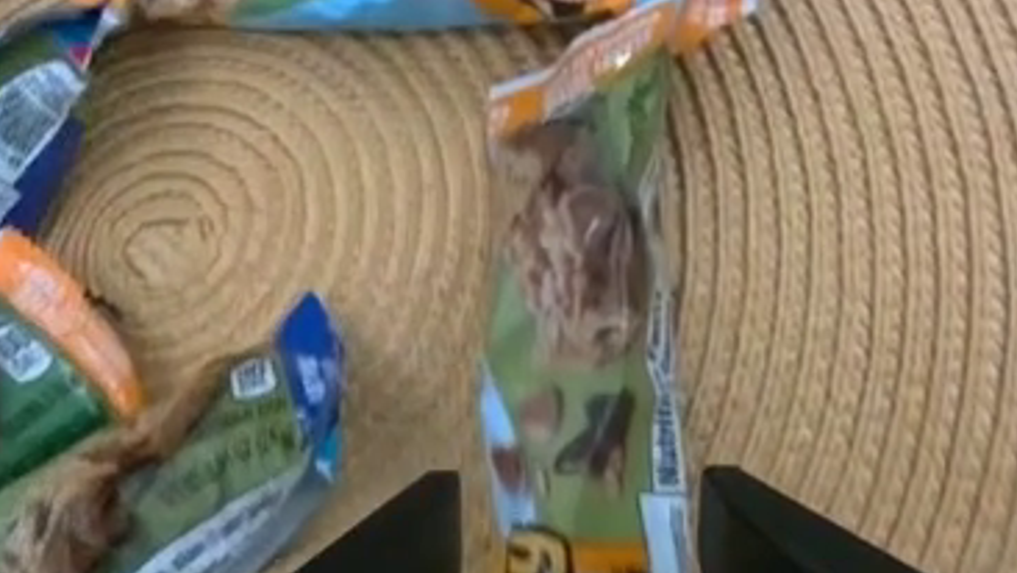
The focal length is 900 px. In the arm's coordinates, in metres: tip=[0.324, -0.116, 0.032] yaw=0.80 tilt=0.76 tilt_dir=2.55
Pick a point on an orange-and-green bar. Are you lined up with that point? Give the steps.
Orange-and-green bar: at (579, 415)
Where the gripper would land if lowered vertically: (600, 545)
Error right in the picture ≈ -0.002 m
Error up in the picture ≈ 0.019 m
Picture right, in the arm's axes = (cos(yaw), sin(yaw)) = (cos(0.80), sin(0.80)) = (0.697, 0.717)
Picture up, in the arm's axes = (-sin(yaw), cos(yaw)) = (-0.717, 0.697)
Move = error right × picture right + error up × picture up = -0.002 × (0.697, 0.717) + 0.019 × (-0.717, 0.697) = (-0.015, 0.012) m
New position = tip + move = (0.324, -0.116) + (-0.015, 0.012) = (0.309, -0.104) m
Length of the move = √((-0.015)² + 0.012²) = 0.019 m
Lined up (within 0.02 m)? 0.019 < 0.02, so yes
